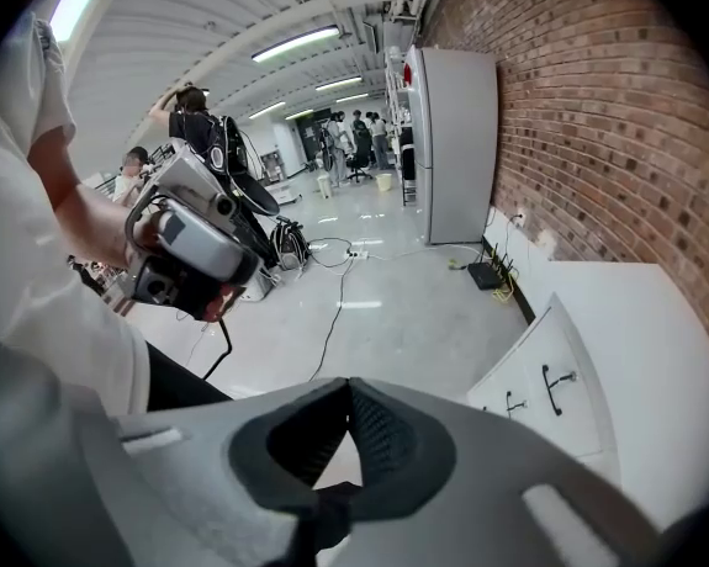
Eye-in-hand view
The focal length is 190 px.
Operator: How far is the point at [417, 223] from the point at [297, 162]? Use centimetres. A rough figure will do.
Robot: About 438 cm
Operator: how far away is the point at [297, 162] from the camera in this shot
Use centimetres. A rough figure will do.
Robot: About 455 cm
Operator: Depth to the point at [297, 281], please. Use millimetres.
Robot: About 1583 mm
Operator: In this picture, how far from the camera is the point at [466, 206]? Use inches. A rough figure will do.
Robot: About 53 in
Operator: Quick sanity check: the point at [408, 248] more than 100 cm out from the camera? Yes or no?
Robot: Yes
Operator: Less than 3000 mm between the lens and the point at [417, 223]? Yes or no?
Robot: Yes
